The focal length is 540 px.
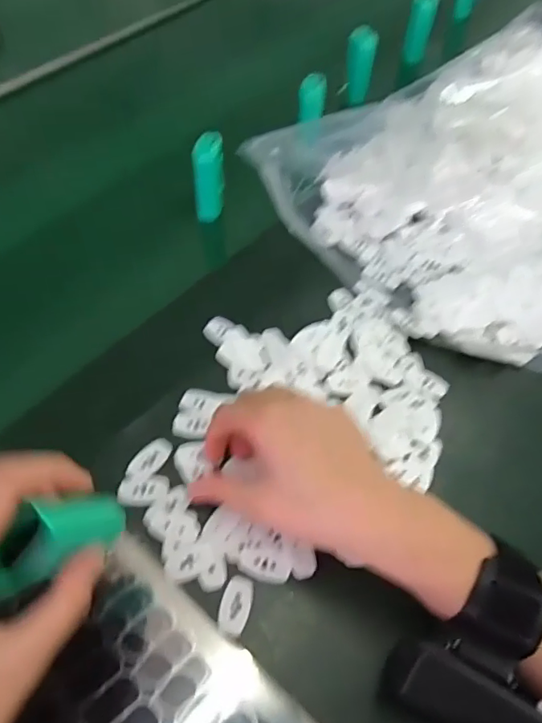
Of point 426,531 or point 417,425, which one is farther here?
point 417,425

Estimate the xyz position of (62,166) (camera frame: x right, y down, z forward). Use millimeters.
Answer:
(-257, -238, 660)

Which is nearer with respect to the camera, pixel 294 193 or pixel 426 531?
pixel 426 531

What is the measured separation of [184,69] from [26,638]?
28.13 inches

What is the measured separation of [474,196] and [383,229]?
7.9 cm

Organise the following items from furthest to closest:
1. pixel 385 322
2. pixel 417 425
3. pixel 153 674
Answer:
pixel 385 322 > pixel 417 425 > pixel 153 674

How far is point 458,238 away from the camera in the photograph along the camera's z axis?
1.534 feet

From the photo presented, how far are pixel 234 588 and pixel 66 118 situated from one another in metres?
0.603

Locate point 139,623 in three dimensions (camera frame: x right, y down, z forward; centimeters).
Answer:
(-7.3, 14.6, 28.3)

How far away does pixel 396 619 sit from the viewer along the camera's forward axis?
0.983 ft

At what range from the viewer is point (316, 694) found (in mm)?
280

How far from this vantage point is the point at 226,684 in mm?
269

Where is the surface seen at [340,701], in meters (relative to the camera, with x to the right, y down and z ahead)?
(0.037, 0.183, 0.278)

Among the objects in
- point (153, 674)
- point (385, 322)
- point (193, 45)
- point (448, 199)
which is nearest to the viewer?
point (153, 674)

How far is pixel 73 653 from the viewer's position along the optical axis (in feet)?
0.868

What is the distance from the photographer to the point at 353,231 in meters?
0.478

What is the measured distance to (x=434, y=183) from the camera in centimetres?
49.2

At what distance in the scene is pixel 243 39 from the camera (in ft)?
2.360

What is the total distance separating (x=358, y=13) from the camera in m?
1.173

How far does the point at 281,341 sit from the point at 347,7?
1.048m

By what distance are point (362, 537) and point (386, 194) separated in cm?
33.5

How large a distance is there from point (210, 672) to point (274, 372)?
0.658 ft
